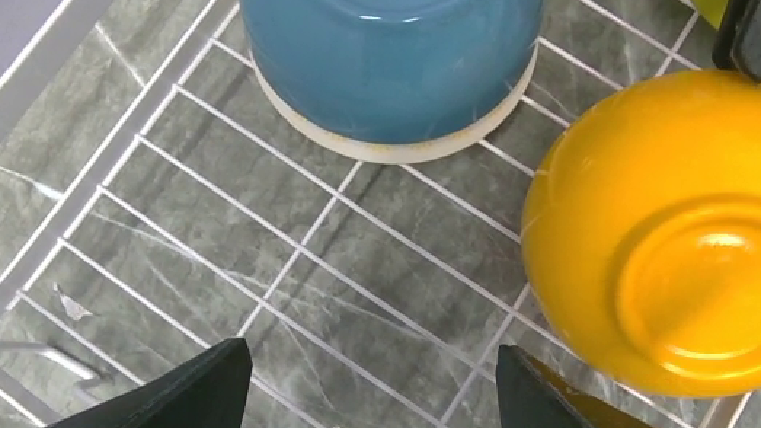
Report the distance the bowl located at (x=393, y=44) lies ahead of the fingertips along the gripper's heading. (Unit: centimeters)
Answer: 9.5 cm
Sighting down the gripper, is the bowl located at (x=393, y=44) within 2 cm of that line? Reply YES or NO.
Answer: NO
